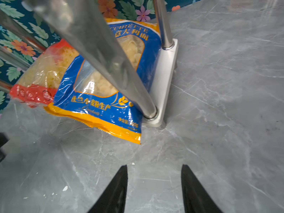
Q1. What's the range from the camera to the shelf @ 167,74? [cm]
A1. About 23.4cm.

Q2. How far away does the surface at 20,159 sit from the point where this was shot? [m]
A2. About 0.410m.

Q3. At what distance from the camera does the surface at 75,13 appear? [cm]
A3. About 8.3cm.

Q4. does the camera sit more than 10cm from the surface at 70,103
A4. Yes.

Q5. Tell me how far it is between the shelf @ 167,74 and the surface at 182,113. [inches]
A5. About 3.5in.

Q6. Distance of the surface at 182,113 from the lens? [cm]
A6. About 25.5cm.

